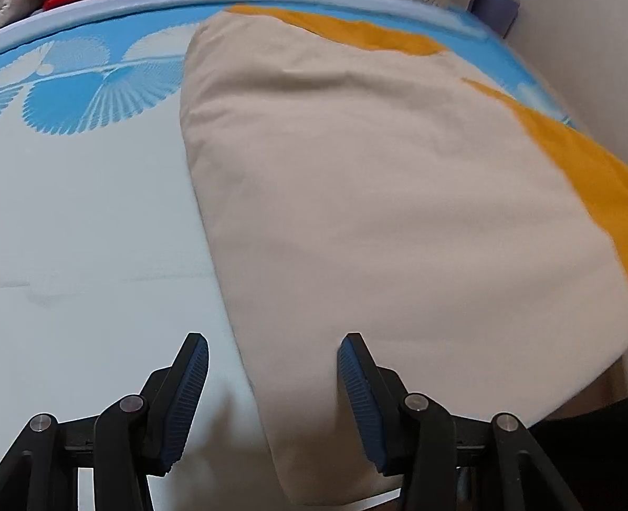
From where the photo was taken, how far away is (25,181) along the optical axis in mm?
224

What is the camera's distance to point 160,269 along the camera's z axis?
21.8 cm

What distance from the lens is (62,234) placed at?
0.694ft

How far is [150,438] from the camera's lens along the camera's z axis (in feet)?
0.199

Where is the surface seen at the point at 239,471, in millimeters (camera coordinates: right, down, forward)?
(-44, 139, 171)

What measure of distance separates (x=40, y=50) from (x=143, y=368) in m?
0.609

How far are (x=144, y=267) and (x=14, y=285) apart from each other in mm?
123

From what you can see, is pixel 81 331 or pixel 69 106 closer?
pixel 81 331

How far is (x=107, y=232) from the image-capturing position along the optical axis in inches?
8.72

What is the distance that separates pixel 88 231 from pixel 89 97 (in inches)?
8.54

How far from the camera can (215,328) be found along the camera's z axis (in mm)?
212

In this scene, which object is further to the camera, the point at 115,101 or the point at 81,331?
the point at 115,101

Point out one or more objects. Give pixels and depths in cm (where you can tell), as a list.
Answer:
- cream-and-yellow garment [383,194]
- bed [15,242]: 19.4 cm

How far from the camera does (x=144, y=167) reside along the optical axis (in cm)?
25.9

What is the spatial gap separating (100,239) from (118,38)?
42.0 cm

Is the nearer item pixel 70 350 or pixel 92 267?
pixel 70 350

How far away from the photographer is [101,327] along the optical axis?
0.187m

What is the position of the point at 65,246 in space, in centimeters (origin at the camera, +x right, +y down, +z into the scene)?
(-20.0, -0.8, 20.8)
